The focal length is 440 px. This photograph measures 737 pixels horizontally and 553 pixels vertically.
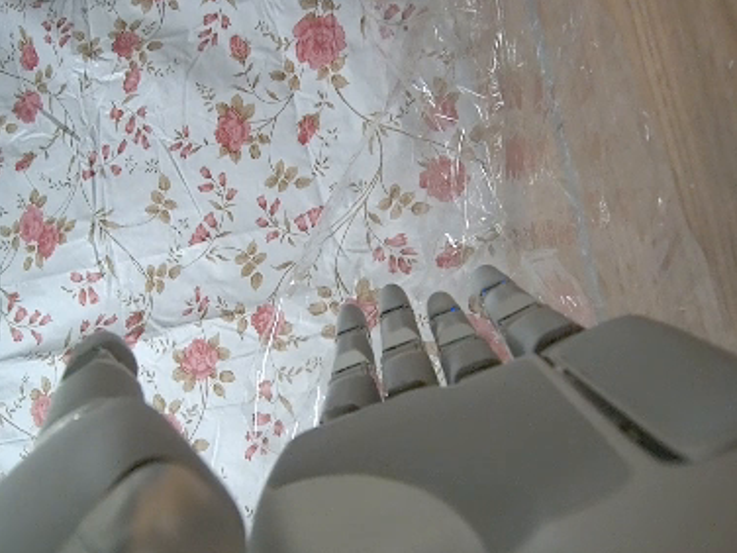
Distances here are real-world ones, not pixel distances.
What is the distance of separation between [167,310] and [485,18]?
54.8 cm

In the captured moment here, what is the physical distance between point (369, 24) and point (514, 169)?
361 millimetres

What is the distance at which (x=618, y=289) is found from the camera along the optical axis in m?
0.267

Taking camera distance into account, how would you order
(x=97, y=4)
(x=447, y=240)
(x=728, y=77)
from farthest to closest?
1. (x=97, y=4)
2. (x=447, y=240)
3. (x=728, y=77)

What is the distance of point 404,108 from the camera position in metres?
0.627

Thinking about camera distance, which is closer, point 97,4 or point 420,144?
point 420,144

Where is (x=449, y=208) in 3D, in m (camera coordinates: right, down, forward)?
(0.107, -0.084, 0.600)

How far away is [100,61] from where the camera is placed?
2.311 feet

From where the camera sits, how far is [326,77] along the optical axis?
0.655 metres

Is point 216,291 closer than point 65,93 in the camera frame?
Yes

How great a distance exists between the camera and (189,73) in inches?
26.76

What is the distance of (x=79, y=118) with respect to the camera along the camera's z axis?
713 millimetres

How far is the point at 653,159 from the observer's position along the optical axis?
208 mm

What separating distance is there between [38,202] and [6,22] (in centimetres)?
32.4

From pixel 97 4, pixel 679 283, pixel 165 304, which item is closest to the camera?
pixel 679 283

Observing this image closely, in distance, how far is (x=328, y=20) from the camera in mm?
659

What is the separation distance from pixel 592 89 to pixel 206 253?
556 millimetres

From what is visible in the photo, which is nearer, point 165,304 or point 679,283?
point 679,283

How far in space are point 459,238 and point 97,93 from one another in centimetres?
63.3

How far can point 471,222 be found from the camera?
0.592 meters

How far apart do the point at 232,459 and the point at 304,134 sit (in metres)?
0.447

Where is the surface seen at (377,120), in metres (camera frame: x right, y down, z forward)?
(0.010, -0.206, 0.633)

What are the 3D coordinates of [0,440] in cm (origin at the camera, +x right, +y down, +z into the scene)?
(-58.8, 24.0, 65.4)
